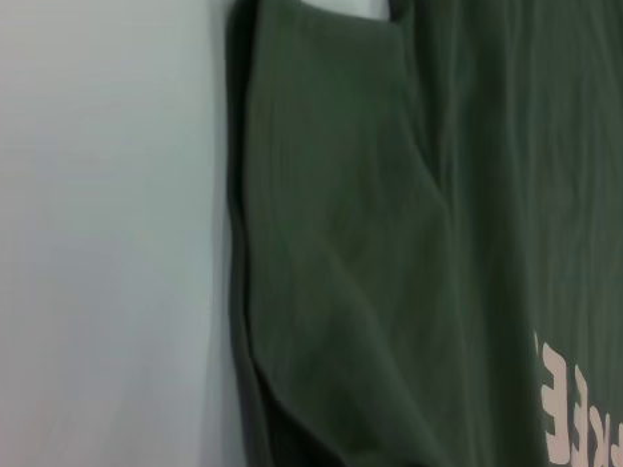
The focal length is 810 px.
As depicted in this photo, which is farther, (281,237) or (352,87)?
(352,87)

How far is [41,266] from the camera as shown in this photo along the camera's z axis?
0.495ft

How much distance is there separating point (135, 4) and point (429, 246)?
0.136 metres

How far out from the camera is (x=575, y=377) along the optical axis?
41.7cm

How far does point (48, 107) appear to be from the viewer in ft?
0.515

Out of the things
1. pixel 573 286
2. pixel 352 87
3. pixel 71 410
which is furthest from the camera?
pixel 573 286

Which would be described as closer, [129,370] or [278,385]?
[129,370]

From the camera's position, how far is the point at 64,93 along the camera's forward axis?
16.1cm

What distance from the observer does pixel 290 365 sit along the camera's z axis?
0.695ft

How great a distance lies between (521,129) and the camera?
39.5cm

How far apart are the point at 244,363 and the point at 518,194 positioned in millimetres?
177

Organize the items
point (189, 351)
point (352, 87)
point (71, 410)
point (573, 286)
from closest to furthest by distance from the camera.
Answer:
point (71, 410)
point (189, 351)
point (352, 87)
point (573, 286)

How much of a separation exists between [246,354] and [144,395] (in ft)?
0.114

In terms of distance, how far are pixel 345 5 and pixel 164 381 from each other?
0.485 feet

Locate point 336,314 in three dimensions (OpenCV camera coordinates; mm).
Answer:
(7, 23, 229)

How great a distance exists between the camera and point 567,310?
42.2cm

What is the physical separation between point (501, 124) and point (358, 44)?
0.097m

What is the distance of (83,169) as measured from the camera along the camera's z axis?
162mm

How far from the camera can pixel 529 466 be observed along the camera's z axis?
0.312 m

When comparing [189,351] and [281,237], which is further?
[281,237]

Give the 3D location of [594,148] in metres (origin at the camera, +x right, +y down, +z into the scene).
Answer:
(0.173, -0.053, 0.507)

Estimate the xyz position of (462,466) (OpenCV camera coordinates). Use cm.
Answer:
(4.7, 7.3, 26.0)

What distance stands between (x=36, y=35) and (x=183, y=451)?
0.302 ft
